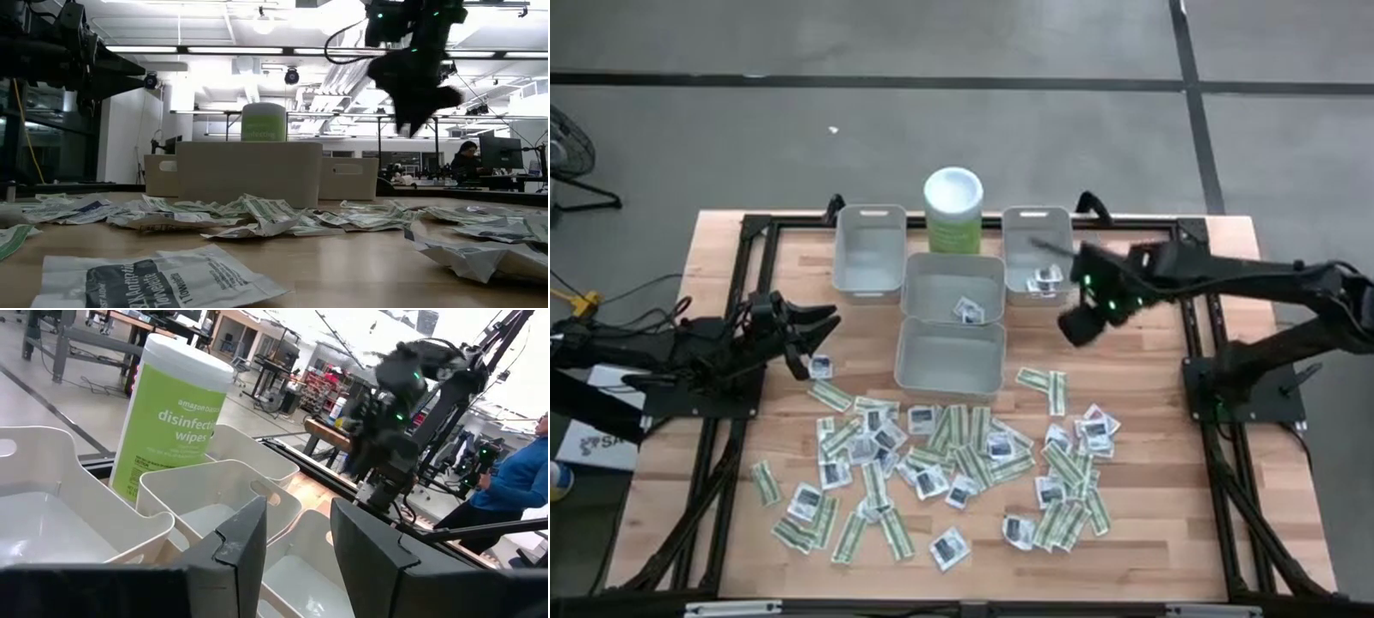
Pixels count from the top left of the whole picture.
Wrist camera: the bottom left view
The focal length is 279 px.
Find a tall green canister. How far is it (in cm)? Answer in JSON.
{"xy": [167, 418], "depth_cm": 31.0}
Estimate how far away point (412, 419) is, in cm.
50.9
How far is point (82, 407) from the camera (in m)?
2.547
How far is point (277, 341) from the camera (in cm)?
492.9
